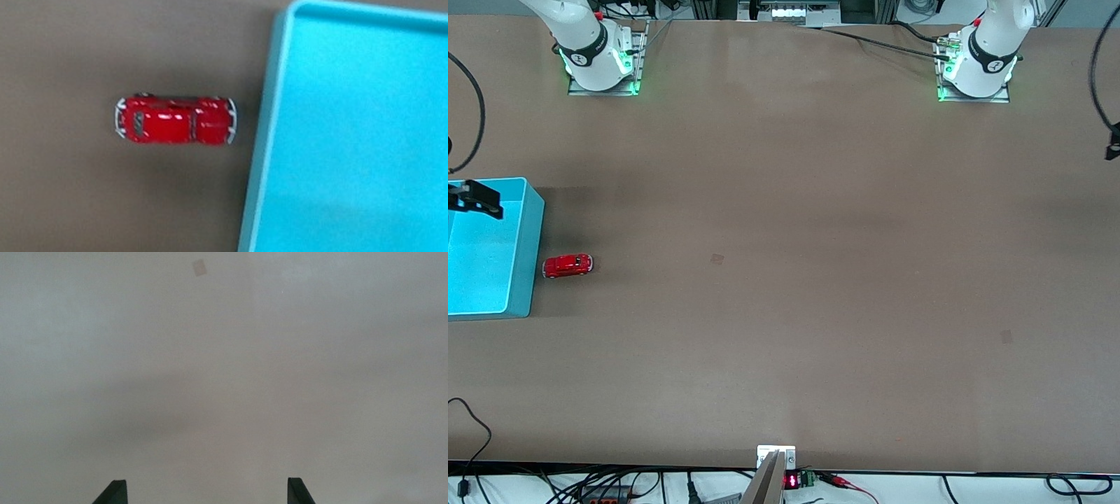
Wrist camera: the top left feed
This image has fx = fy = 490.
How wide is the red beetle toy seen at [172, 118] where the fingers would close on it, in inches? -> 1.8 in
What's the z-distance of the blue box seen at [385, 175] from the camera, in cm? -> 48.8 cm
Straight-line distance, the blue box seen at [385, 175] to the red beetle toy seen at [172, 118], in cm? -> 22.4 cm
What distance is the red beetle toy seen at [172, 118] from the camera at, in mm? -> 453 mm
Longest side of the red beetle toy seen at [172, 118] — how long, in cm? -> 11.7 cm
